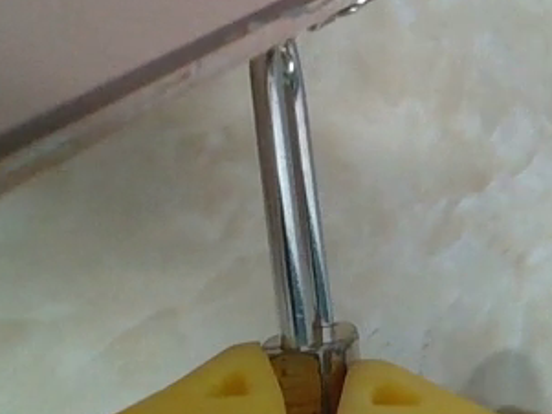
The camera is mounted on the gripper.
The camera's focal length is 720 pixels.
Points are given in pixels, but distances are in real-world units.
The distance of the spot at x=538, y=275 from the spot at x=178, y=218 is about 8.2 in.
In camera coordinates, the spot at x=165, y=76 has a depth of 2.4 in.
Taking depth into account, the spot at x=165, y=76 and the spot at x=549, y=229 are 11.7 in apart.
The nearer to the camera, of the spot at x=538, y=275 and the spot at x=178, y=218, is the spot at x=178, y=218.
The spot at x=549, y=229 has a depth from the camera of 12.8 in.
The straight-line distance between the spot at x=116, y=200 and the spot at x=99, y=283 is 0.7 in.
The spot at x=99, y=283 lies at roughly 6.0 in from the camera.
